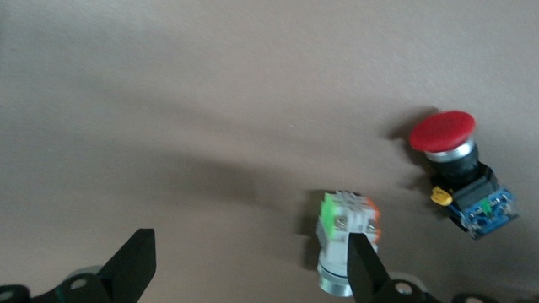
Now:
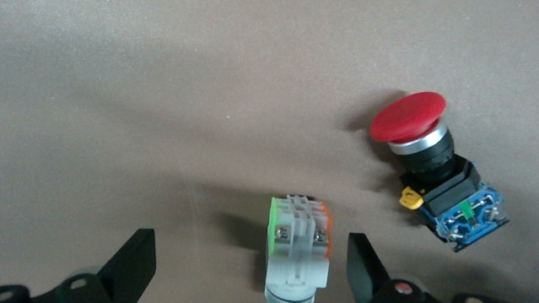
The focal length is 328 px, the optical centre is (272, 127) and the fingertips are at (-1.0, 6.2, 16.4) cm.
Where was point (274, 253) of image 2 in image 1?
[332, 238]
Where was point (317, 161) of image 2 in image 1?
[361, 163]
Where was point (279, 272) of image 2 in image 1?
[335, 253]
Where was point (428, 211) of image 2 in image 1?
[454, 206]
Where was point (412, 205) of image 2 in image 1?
[442, 202]
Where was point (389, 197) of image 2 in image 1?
[420, 194]
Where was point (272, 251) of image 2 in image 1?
[331, 237]
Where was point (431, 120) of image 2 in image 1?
[463, 136]
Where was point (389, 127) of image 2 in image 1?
[426, 139]
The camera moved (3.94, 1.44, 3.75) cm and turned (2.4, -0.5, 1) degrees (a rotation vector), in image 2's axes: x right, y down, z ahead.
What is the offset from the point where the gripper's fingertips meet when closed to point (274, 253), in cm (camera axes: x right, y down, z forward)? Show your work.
Match in image 1: (332, 238)
Lens distortion: small
Corrected for the turn = (332, 238) rotated by (-2.4, 0.5, -1) degrees = (338, 253)
Disparity in x = 338 - 274 = 64 px
Pixels from centre = 338 - 272 = 66 px
Depth = (focal length · move right - pixels from centre · move ahead) / disparity = (328 · 3.94 - 66 · 3.75) / 64 = (1292.32 - 247.5) / 64 = 1044.82 / 64 = 16.3 cm
Right of the camera = (x - centre x) · depth / focal length = (274 - 272) · 16.3 / 328 = 0.1 cm
Down from the camera = (y - centre y) · depth / focal length = (253 - 127) · 16.3 / 328 = 6.3 cm
From the fingertips = (right, down, depth) - fingertips = (0.1, 6.3, 16.3) - (-1.0, 6.2, 16.4) = (1.1, 0.1, -0.1) cm
Would closing now pinch that exact spot? yes
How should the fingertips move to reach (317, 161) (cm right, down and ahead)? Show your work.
Match in image 1: (361, 163)
Lens distortion: small
Corrected for the turn = (361, 163) rotated by (-2.4, 0.5, -1) degrees = (365, 175)
Disparity in x = 365 - 317 = 48 px
Pixels from centre = 365 - 272 = 93 px
Depth = (focal length · move right - pixels from centre · move ahead) / disparity = (328 · 3.94 - 93 · 3.75) / 48 = (1292.32 - 348.75) / 48 = 943.57 / 48 = 19.7 cm
Right of the camera = (x - centre x) · depth / focal length = (317 - 272) · 19.7 / 328 = 2.7 cm
Down from the camera = (y - centre y) · depth / focal length = (161 - 127) · 19.7 / 328 = 2.0 cm
From the fingertips = (right, down, depth) - fingertips = (2.7, 2.0, 19.7) - (-1.0, 6.2, 16.4) = (3.7, -4.2, 3.3) cm
Would closing now pinch that exact spot? no
